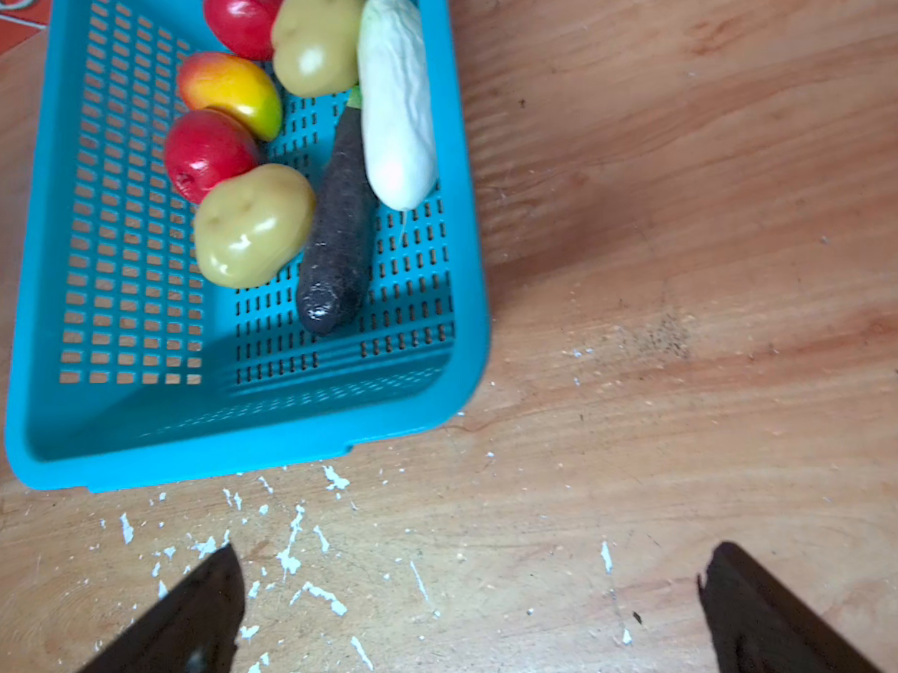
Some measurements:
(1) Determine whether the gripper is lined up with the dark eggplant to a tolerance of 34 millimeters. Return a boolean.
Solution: False
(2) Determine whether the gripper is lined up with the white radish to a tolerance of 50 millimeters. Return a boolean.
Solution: False
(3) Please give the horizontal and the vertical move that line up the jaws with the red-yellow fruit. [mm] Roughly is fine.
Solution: 167 left, 55 up
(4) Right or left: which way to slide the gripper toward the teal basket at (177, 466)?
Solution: left
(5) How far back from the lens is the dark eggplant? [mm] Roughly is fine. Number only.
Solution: 288
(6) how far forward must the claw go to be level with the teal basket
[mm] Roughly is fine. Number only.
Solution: 94
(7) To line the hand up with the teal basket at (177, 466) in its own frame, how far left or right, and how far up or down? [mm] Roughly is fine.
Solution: 127 left, 69 down
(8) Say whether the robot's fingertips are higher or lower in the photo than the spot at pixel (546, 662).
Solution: Higher
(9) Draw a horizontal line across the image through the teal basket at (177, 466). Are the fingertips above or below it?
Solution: Below
